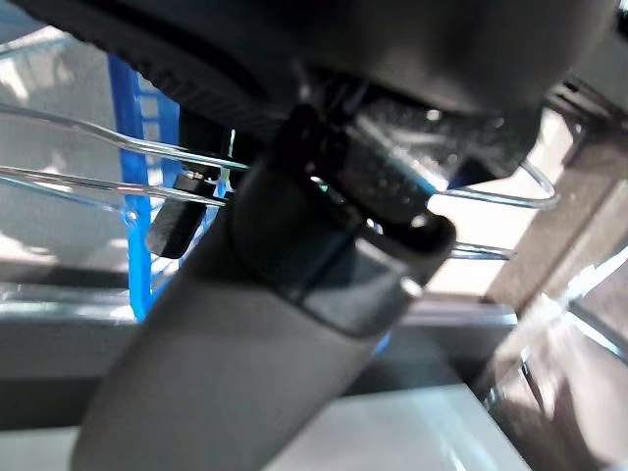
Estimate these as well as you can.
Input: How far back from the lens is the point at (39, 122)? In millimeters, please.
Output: Roughly 474 mm
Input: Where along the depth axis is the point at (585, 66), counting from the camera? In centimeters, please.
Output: Roughly 52.0 cm
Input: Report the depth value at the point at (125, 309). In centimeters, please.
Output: Roughly 52.2 cm
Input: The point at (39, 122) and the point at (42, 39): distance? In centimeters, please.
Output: Roughly 12.5 cm
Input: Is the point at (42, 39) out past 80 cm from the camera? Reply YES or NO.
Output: NO
